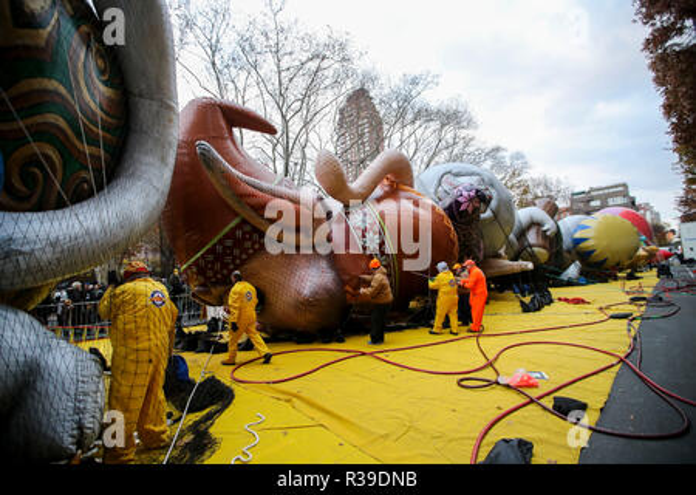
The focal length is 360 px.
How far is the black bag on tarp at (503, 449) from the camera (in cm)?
212.7
